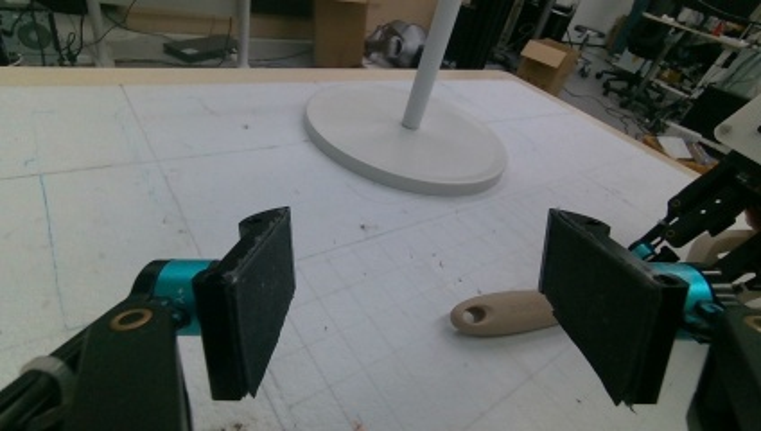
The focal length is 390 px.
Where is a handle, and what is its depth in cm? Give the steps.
Location: (505, 313)
Edges: (500, 294), (506, 335)
Size in pixels = sqrt((506 - 500)^2 + (335 - 294)^2) = 41 px
Physical size: about 2.3 cm
Depth = focal length * physical size / size in pixels = 390 * 2.3 / 41 = 21.9 cm
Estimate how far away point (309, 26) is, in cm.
258.1
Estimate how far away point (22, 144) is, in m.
0.262
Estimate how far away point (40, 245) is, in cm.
20.4
